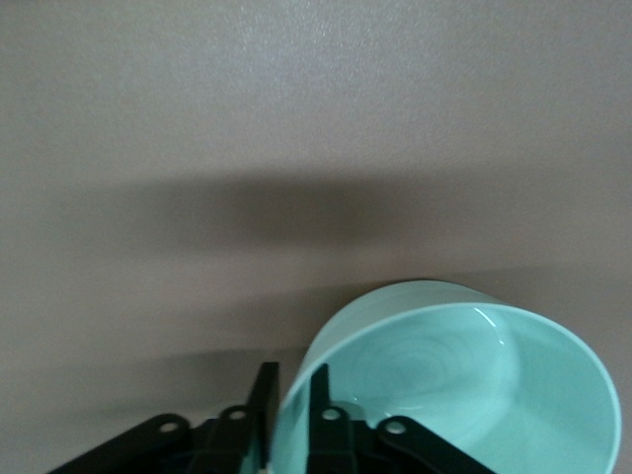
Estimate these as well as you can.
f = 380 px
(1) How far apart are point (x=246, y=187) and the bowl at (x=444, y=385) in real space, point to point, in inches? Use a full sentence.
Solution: The vector from point (x=246, y=187) to the bowl at (x=444, y=385) has a length of 4.8 inches.
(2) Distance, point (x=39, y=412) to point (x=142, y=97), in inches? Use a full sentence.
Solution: Between point (x=39, y=412) and point (x=142, y=97), the distance is 6.1 inches.
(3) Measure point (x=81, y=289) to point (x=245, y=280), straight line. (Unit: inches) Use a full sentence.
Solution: The segment joining point (x=81, y=289) and point (x=245, y=280) has a length of 2.7 inches.
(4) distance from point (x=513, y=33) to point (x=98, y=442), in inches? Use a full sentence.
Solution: The real-world distance between point (x=513, y=33) and point (x=98, y=442) is approximately 9.9 inches.
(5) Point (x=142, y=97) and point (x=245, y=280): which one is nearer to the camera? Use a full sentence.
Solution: Looking at point (x=142, y=97) and point (x=245, y=280), what sits nearer the lens is point (x=142, y=97).
